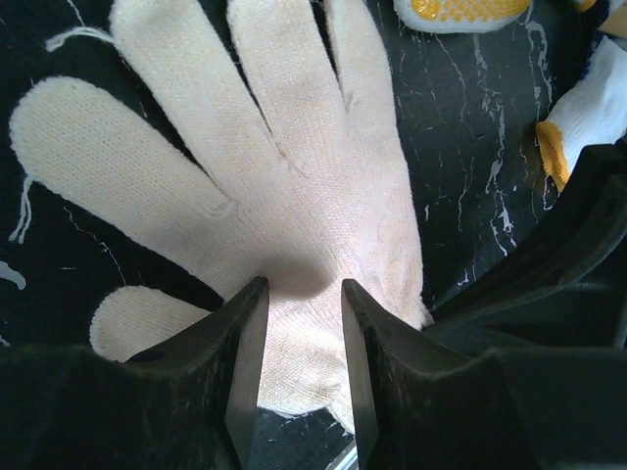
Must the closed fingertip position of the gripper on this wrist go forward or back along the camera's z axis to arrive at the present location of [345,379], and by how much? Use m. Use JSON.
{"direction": "forward", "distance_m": 0.032}

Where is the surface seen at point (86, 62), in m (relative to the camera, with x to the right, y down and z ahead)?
(-0.060, -0.048, 0.104)

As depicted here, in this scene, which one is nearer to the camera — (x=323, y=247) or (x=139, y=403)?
(x=139, y=403)

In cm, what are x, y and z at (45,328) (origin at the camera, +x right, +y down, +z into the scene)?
(-7.9, 2.7, 11.5)

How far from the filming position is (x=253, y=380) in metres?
0.108

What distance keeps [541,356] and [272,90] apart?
0.388ft

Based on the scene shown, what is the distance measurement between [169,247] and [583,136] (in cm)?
27.5

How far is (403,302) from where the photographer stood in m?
0.189

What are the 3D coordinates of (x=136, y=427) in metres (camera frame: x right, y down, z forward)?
(-0.020, 0.022, 0.044)

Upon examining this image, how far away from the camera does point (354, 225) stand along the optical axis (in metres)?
0.160

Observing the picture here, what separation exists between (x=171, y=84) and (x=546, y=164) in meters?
0.249

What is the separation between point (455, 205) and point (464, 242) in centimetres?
2.9

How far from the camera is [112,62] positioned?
0.107 m

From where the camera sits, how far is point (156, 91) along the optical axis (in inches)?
4.41

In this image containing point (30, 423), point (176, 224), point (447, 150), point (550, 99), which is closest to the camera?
point (30, 423)

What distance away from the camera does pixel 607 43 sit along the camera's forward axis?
0.768 feet

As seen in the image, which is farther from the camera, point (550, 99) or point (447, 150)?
point (550, 99)

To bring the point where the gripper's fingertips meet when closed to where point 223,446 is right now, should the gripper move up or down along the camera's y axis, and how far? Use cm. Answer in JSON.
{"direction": "down", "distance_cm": 2.2}

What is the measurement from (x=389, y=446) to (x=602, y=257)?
4.53 inches

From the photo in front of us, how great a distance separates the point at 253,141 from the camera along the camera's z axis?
13.0cm

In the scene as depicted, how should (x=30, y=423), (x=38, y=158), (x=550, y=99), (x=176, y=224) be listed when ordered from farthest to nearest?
(x=550, y=99)
(x=176, y=224)
(x=38, y=158)
(x=30, y=423)

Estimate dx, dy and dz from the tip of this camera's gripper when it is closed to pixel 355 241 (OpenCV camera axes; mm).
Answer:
(21, -17, 13)

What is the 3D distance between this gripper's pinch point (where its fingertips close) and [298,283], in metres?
0.005

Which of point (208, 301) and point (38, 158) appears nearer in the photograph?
point (38, 158)

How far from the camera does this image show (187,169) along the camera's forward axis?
12.1cm

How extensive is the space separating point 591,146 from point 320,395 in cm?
15.6

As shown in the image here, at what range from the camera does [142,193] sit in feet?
0.379
